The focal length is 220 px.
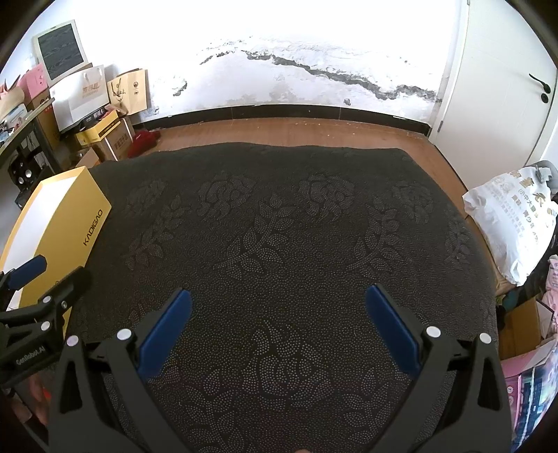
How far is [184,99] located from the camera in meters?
1.24

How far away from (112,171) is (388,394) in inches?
26.05

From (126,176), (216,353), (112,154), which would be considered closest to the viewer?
(216,353)

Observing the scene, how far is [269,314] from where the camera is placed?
21.8 cm

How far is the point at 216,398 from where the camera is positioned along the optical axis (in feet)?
0.52

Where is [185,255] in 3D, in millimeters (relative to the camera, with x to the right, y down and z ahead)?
(-125, 35, 261)

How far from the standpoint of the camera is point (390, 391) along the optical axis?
156 mm

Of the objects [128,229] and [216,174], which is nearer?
[128,229]

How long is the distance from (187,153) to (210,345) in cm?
37.4

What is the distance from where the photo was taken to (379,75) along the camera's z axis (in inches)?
42.21

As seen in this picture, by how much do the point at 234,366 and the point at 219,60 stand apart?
1546 mm

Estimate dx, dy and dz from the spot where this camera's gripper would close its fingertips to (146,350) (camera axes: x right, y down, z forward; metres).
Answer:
(-0.051, 0.009, -0.071)

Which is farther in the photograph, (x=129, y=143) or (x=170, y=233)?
(x=129, y=143)

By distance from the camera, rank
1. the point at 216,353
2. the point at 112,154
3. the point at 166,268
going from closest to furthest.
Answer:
the point at 216,353
the point at 166,268
the point at 112,154

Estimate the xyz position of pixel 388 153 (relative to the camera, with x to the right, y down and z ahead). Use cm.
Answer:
(23.6, -16.5, 40.5)

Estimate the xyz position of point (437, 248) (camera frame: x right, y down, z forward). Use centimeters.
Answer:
(23.9, 3.0, 26.0)

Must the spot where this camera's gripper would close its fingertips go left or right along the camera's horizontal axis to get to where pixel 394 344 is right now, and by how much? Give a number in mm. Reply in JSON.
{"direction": "right", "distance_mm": 47}

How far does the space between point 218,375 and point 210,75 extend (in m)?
1.57

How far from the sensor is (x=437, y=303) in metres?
0.21

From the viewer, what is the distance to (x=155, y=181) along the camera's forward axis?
1.157 feet

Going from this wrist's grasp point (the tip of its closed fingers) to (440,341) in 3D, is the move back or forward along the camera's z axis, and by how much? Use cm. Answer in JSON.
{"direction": "back", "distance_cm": 7.4}

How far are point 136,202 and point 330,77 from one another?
139.7 centimetres

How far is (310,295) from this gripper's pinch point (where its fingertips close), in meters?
0.11

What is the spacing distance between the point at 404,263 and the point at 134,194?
464 millimetres

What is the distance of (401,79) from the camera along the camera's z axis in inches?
41.69

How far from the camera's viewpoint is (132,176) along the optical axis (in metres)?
0.37

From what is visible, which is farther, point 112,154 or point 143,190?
point 112,154
